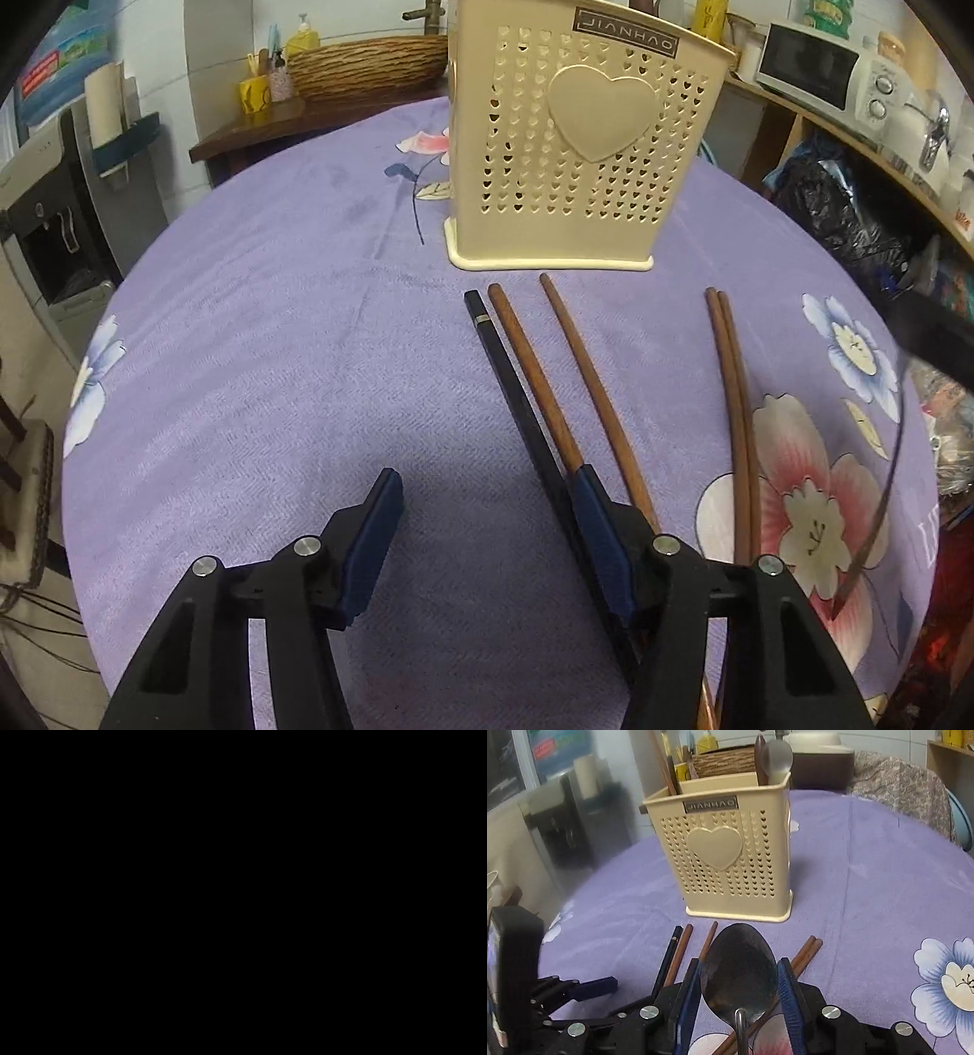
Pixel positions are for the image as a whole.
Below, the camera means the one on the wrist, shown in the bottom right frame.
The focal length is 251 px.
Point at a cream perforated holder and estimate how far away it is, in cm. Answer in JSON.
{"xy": [725, 854], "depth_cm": 24.3}
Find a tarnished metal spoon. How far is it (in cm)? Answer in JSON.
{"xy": [739, 979], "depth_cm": 11.1}
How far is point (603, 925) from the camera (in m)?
0.328
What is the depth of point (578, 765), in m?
0.679
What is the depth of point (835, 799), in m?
0.546
